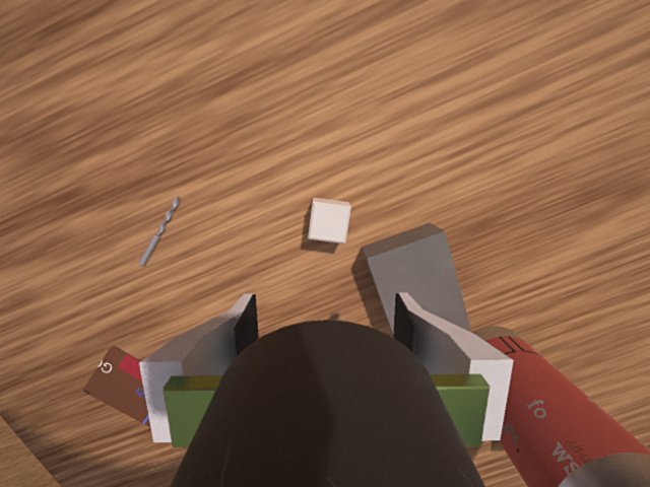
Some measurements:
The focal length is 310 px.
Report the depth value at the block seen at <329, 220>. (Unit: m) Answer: 0.199m.
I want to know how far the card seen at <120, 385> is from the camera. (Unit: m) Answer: 0.257m.
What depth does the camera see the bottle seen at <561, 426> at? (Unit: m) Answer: 0.160m.
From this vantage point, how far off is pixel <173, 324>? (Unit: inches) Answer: 9.6in.
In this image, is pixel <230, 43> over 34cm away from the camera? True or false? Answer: False.
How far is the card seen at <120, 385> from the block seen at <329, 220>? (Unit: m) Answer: 0.226m.
